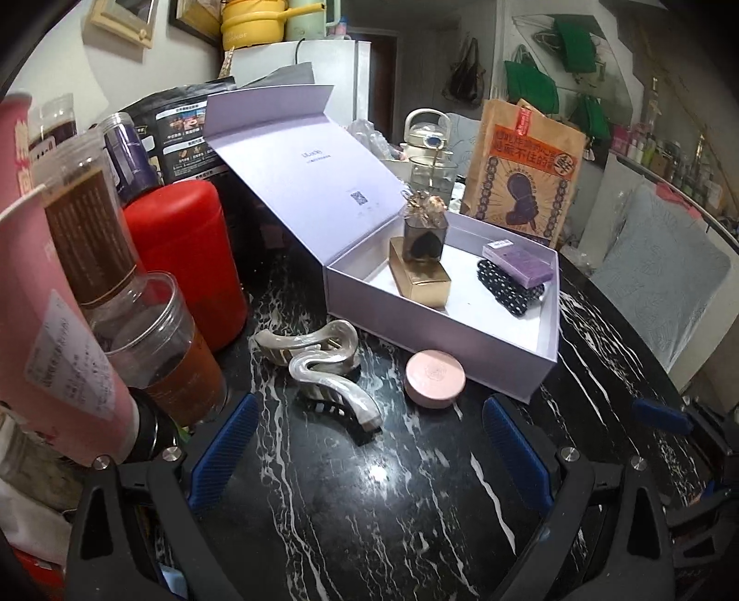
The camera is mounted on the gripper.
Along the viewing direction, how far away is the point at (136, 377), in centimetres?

roughly 13.0 cm

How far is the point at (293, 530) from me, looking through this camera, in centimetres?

roughly 14.6 cm

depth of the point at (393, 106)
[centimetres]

roughly 307.6 cm

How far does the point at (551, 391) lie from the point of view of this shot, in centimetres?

roughly 23.1 cm

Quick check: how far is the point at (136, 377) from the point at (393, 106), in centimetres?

roughly 410.2 cm

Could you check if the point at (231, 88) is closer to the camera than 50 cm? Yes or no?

yes

